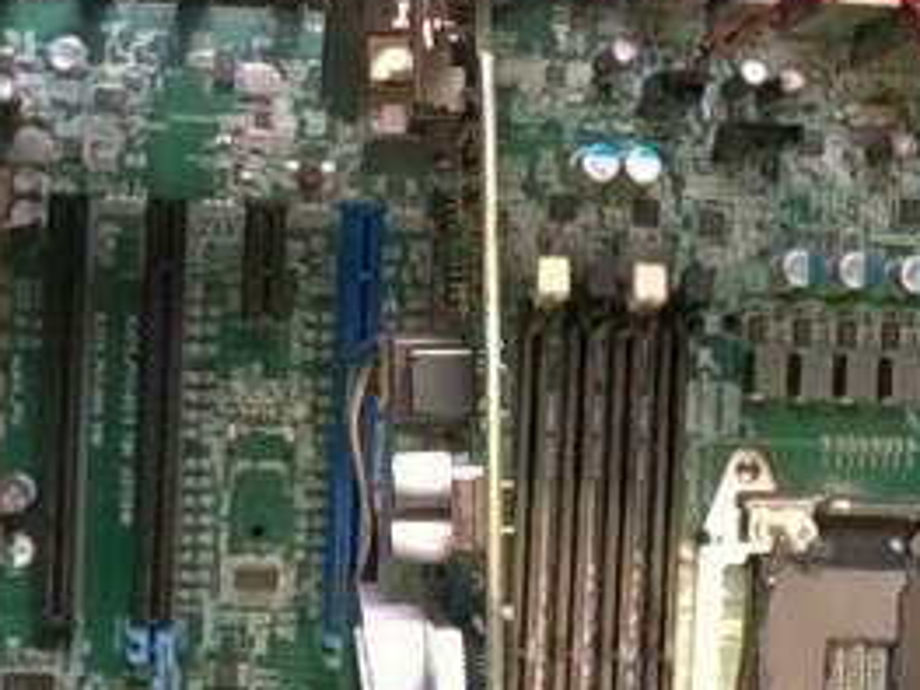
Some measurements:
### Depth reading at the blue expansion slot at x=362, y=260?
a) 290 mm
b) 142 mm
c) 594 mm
a

